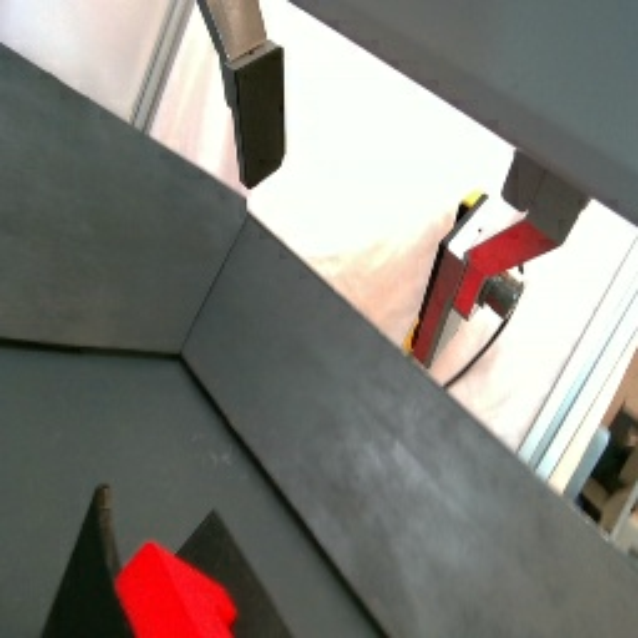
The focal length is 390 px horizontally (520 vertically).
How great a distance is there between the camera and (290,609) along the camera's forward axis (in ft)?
0.999

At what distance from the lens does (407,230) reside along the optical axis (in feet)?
1.939

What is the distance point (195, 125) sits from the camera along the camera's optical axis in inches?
34.07

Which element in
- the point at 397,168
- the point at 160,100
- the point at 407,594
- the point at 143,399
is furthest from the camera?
the point at 160,100

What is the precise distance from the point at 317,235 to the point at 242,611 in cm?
49.1

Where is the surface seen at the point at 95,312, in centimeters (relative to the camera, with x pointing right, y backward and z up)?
(-22.1, -39.8, 0.7)

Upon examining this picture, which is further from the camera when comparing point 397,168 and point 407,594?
point 397,168

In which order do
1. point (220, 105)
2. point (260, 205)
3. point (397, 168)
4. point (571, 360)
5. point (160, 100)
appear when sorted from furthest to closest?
point (160, 100) → point (220, 105) → point (260, 205) → point (397, 168) → point (571, 360)

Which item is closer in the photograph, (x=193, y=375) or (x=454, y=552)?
(x=454, y=552)

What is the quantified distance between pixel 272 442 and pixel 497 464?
0.238m

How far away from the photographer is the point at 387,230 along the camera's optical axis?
1.993 ft

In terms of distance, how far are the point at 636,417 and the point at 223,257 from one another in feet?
13.193

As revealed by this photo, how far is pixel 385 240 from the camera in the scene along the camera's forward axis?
0.605m

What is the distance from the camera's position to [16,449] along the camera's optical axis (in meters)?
0.268

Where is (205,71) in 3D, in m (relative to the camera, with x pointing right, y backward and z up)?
(-0.235, -0.862, 0.418)

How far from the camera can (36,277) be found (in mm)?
353

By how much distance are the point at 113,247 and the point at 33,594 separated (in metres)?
0.280

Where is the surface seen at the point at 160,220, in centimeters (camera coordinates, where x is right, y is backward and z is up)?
(-18.7, -48.1, 9.4)

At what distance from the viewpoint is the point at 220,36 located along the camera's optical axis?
0.123m

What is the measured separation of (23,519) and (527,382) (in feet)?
1.717

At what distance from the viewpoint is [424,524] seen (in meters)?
0.377

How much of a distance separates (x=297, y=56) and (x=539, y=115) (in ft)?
2.555

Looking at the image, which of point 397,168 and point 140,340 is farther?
point 397,168
